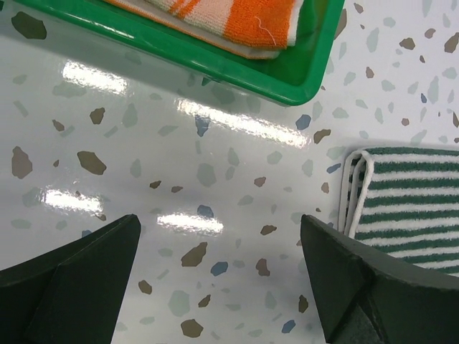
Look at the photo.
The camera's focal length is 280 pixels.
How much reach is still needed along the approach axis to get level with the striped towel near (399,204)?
7.1 centimetres.

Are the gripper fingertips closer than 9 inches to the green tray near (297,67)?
Yes.

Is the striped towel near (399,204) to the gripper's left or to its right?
Right.

